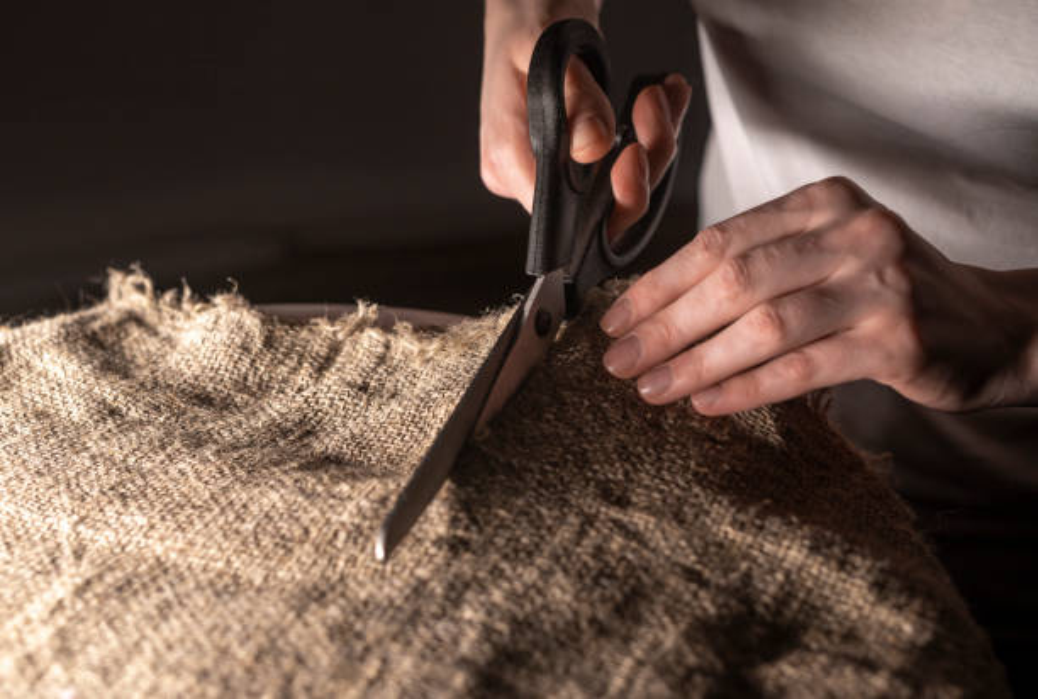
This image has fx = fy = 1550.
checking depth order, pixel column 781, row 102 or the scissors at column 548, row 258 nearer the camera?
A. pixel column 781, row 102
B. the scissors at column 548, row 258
B
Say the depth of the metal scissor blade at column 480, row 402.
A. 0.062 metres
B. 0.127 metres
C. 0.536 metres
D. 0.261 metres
C
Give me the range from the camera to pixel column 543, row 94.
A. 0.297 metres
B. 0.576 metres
B
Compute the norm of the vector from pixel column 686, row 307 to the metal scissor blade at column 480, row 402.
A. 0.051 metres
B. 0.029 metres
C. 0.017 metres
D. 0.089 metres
D
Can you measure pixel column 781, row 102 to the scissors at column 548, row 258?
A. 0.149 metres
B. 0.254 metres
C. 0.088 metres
B
